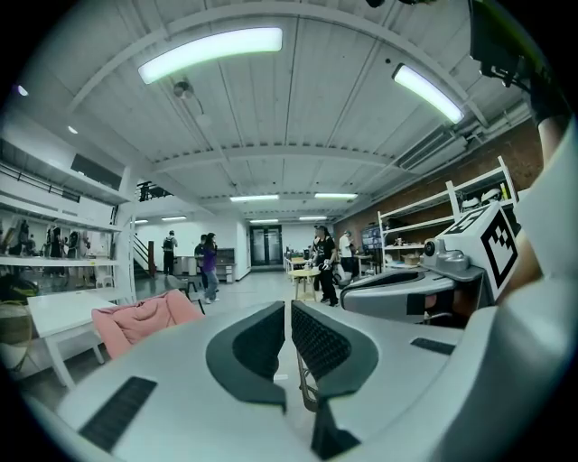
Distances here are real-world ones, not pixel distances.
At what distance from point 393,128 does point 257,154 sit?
2.336m

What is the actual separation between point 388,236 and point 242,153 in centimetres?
409.7

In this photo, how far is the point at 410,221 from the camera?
9.231 ft

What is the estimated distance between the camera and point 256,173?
299.2 centimetres

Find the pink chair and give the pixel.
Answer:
(145, 318)

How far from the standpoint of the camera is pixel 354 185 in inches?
145.33

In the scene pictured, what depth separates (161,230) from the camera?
4543 mm

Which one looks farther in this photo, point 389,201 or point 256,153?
point 389,201

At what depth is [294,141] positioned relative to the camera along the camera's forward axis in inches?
81.84

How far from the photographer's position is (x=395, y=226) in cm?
298.9

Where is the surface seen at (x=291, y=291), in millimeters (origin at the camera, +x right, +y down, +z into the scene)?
(99, 1616, 3563)

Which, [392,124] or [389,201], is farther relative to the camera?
[389,201]

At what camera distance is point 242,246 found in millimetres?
5188

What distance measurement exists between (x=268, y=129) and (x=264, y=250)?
4355mm

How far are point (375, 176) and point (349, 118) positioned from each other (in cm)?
171.1

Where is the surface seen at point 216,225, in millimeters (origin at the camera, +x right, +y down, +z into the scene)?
(-2661, -264, 4758)

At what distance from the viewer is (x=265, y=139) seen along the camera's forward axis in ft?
6.575

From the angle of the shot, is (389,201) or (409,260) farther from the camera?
(389,201)
